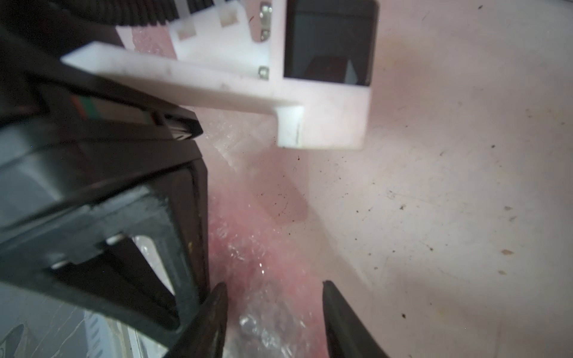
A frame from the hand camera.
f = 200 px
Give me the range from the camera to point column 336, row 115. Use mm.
68 millimeters.

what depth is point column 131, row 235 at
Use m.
0.067 meters.

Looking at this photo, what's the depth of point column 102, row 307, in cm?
7.8 centimeters.

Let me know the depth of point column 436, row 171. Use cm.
12.1 centimeters.

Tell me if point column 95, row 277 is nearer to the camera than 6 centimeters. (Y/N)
N.

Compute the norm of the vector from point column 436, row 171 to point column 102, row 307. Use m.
0.177 meters.

